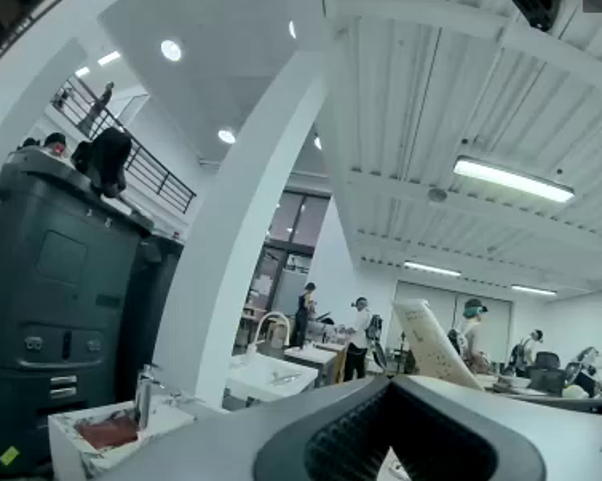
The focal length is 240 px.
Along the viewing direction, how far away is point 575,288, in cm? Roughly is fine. 253 centimeters
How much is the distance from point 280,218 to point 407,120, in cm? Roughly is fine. 535 centimeters
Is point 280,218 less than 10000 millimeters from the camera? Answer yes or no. Yes
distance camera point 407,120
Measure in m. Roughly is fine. 1.86 meters
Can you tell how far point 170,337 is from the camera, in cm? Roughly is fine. 93 centimeters
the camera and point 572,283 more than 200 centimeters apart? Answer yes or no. Yes
